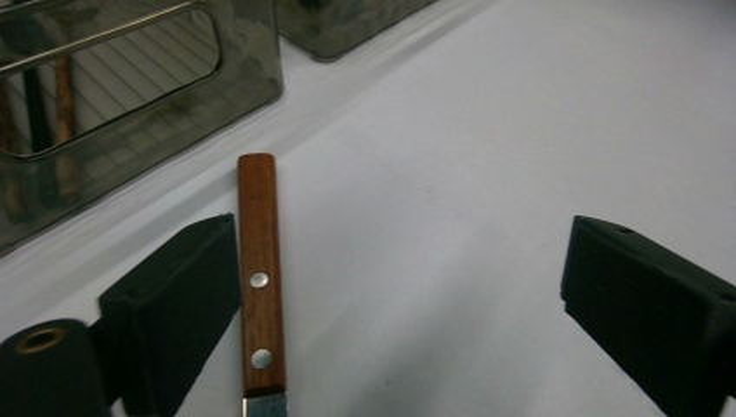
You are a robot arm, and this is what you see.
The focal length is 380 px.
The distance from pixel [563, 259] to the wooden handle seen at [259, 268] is 12.6 centimetres.
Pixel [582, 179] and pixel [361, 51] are 14.8 centimetres apart.
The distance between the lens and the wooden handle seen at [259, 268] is 13.8 centimetres.
